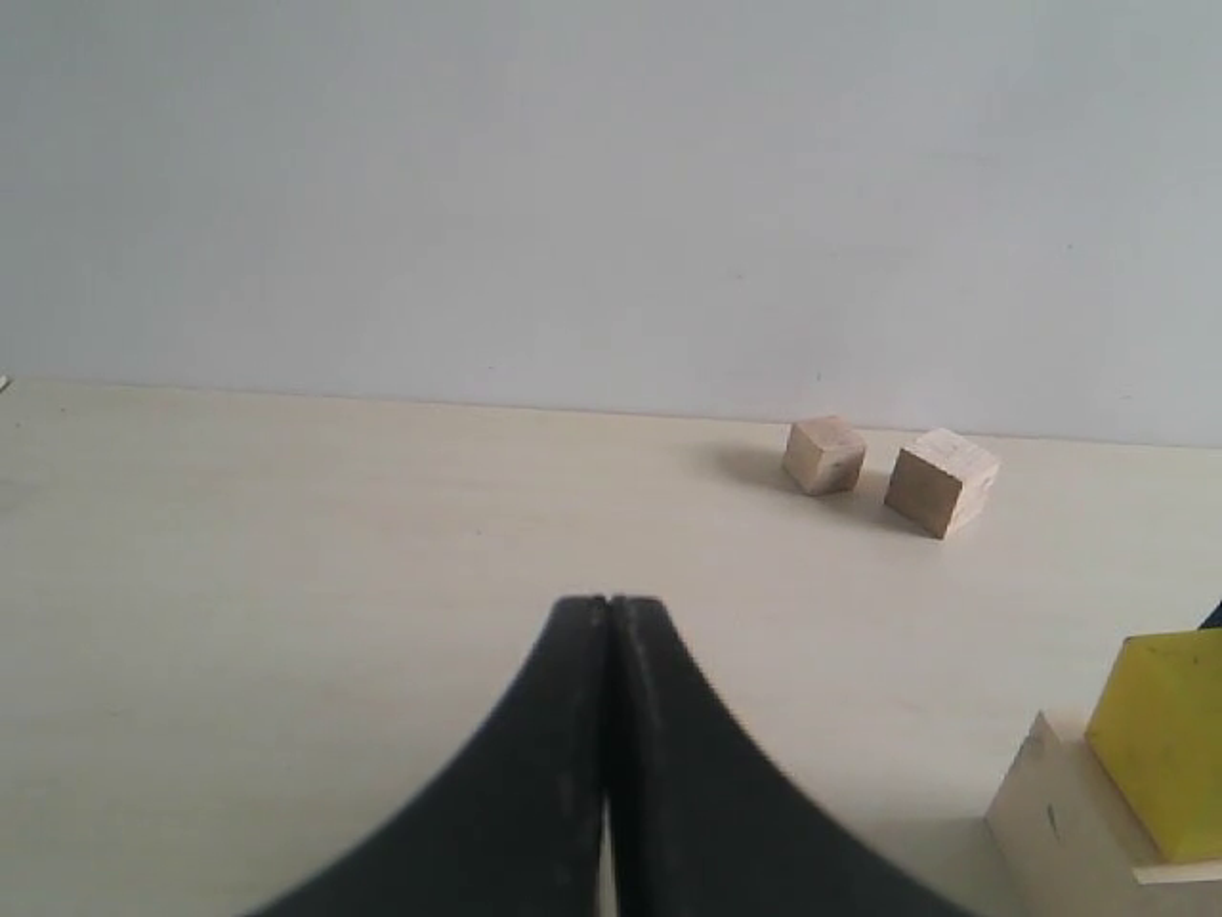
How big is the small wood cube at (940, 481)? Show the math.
Physical size ≈ 6.6 cm
Endpoints: (898, 458), (982, 505)
Apparent size = √((982 - 898)² + (505 - 458)²) = 96 px
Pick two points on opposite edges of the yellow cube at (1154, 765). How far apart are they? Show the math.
Physical size ≈ 7.6 cm
Endpoints: (1154, 635), (1154, 839)
Apparent size = 839 - 635 = 204 px
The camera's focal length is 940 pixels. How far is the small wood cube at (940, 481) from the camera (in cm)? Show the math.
Distance from the camera = focal length × physical size / apparent size = 940 × 6.6 / 96 = 64.6 cm
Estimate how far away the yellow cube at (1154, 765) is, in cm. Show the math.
Distance from the camera = focal length × physical size / apparent size = 940 × 7.6 / 204 = 35.0 cm
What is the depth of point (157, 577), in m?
0.544
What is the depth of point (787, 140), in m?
0.624
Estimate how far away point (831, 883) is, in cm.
6.2
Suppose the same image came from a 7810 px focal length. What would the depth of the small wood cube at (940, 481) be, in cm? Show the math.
Distance from the camera = focal length × physical size / apparent size = 7810 × 6.6 / 96 = 536.9 cm
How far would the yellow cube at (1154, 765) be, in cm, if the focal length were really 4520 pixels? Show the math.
Distance from the camera = focal length × physical size / apparent size = 4520 × 7.6 / 204 = 168.4 cm
